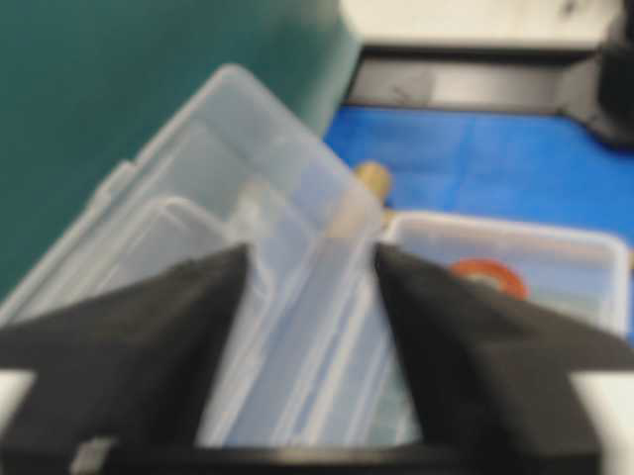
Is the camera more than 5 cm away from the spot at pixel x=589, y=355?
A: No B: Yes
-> B
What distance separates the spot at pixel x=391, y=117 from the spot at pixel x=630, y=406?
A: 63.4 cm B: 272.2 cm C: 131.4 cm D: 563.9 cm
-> A
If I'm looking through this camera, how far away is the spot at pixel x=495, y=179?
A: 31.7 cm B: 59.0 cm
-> B
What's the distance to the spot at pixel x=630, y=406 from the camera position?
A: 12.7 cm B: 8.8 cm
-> B
